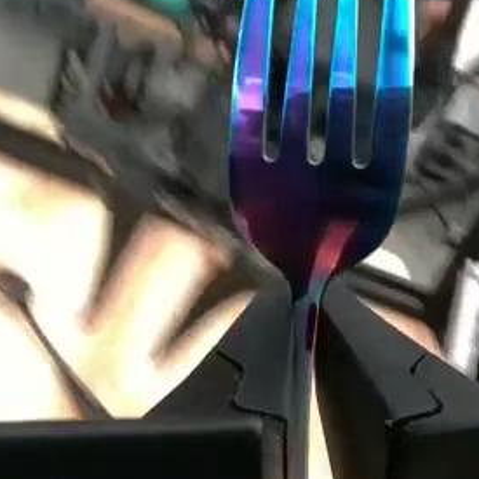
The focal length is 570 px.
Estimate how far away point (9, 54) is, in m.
3.471
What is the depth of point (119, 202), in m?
0.284
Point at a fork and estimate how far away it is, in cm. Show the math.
Position in the image: (312, 204)
Edge pixels: (231, 197), (398, 206)
Size in the image = √((398 − 231)² + (206 − 197)²) = 167 px
Physical size ≈ 2.7 cm
Depth = focal length × physical size ÷ size in the image = 570 × 2.7 ÷ 167 = 9.2 cm
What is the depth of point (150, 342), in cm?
49.8
